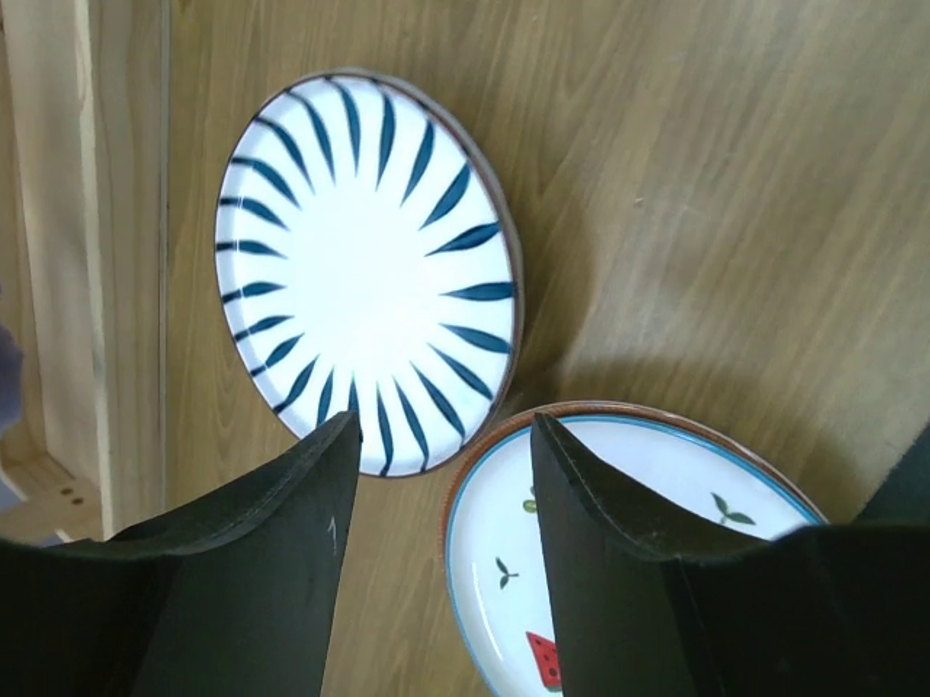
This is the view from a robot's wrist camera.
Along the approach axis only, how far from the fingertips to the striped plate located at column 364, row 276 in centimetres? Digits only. 13.9
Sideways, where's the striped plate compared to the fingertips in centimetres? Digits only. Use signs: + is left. 4.8
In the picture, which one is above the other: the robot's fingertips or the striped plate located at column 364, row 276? the striped plate located at column 364, row 276
